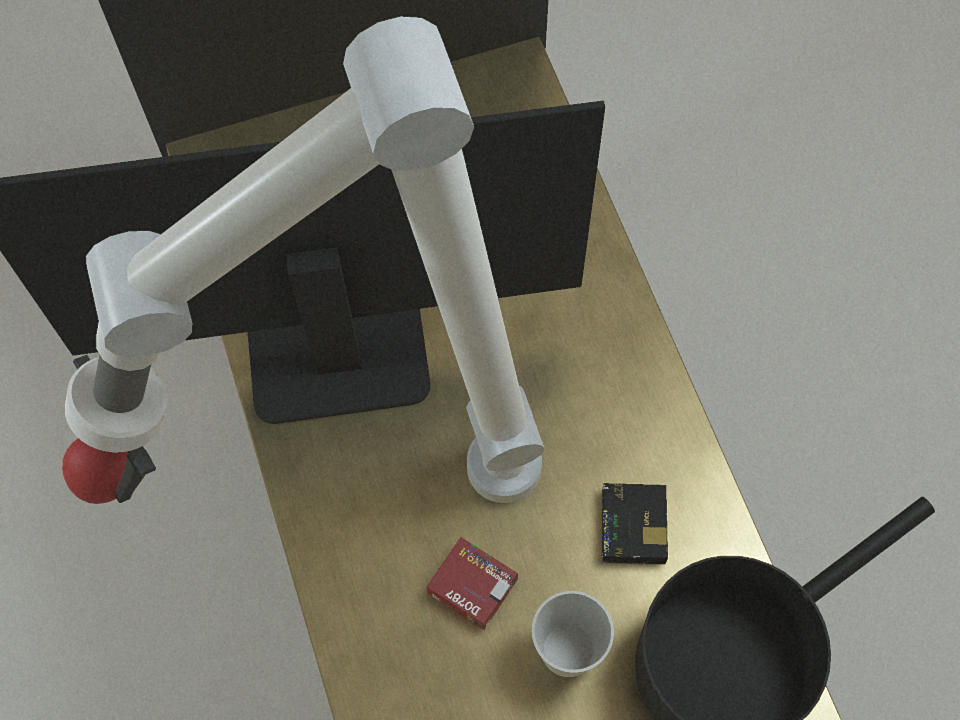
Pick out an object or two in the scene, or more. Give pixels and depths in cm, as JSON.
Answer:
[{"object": "monitor", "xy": [319, 256], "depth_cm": 145.1}]

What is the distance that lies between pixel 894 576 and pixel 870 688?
0.208 meters

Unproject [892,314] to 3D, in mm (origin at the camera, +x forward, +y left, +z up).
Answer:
(2638, -802, 88)

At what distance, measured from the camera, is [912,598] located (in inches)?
94.91

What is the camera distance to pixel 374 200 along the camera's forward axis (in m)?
1.383

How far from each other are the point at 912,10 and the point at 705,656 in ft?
6.194

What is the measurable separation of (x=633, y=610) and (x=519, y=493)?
189mm

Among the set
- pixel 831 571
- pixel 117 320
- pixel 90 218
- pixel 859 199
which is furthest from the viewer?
pixel 859 199

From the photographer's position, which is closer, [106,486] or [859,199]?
[106,486]

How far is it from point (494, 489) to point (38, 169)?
159.8cm

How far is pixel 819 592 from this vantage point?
146.7cm

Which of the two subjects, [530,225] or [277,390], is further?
[277,390]

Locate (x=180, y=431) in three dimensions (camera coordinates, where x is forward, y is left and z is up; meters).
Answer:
(2.550, 0.563, -0.134)

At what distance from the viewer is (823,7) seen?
293.7 cm

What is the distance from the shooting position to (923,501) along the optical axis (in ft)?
4.847

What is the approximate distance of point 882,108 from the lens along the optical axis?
283.1cm

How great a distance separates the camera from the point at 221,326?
1.589m

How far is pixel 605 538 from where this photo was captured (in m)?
1.584
